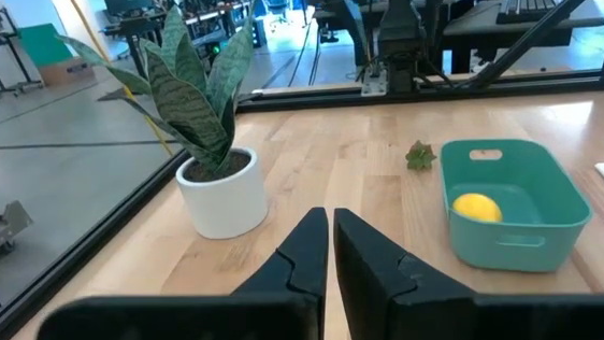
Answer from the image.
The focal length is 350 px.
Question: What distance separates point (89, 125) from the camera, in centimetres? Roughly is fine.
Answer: 371 cm.

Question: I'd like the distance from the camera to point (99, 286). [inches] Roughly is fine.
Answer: 14 in.

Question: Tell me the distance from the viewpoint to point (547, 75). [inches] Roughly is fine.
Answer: 26 in.

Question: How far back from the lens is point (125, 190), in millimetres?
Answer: 2283 mm.

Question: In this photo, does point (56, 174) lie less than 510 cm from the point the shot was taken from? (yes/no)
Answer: Yes.

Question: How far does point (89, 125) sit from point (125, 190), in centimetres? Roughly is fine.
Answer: 192 cm.

